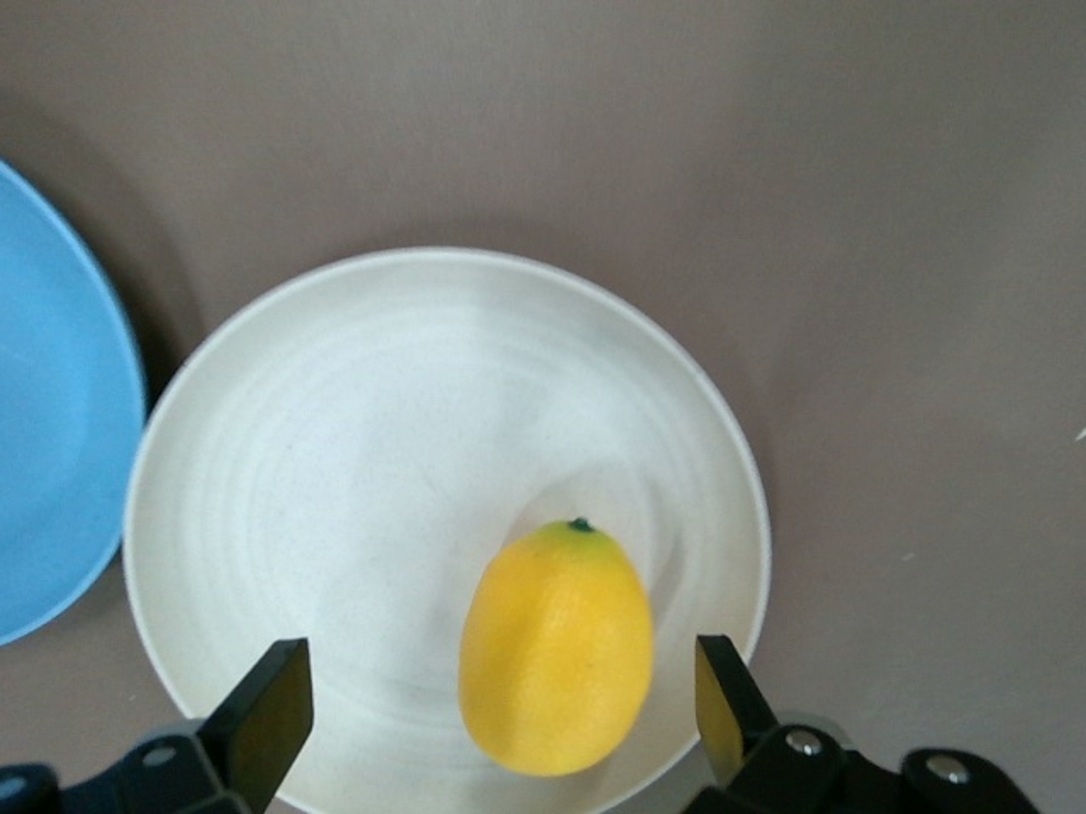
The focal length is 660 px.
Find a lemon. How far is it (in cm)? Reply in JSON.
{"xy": [555, 645], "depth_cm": 18.8}
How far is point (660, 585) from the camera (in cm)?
24.3
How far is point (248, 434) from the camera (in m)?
0.223
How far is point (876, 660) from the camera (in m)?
0.258
